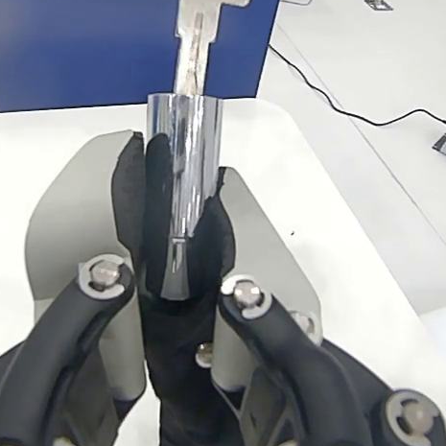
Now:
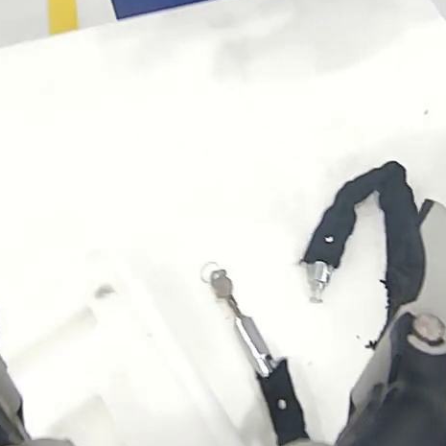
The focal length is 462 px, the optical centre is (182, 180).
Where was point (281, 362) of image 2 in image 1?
out of view
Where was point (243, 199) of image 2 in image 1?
hidden
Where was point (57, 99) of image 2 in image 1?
out of view
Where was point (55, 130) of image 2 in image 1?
out of view
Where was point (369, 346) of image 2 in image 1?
out of view
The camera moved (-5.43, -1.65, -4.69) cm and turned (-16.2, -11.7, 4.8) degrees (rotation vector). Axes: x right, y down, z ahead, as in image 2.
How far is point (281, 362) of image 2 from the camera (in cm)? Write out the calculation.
Same point in image 1: out of view, so can't triangulate
Estimated depth ≈ 37.7 cm
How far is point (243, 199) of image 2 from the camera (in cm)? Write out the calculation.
Same point in image 1: hidden, so can't triangulate
Estimated depth ≈ 46.6 cm
